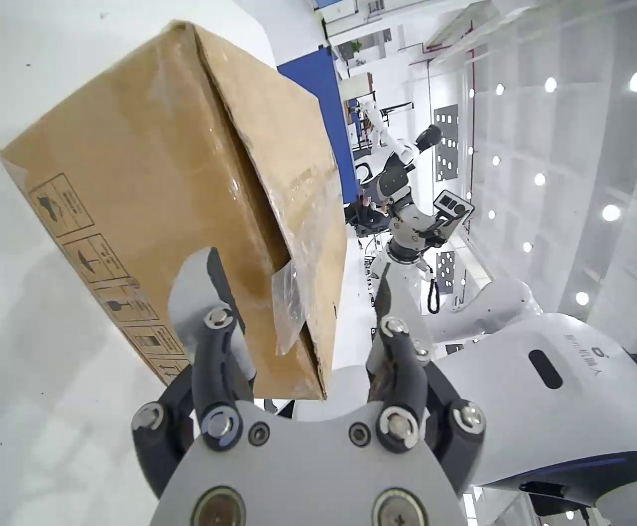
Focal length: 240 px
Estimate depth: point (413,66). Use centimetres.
about 640.2 centimetres

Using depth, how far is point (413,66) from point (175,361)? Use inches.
about 355.1 inches

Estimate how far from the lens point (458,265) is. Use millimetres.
about 7308 millimetres

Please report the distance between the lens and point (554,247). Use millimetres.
about 5134 millimetres

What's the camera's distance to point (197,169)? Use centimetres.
about 11.3 centimetres

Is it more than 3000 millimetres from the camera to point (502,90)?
yes

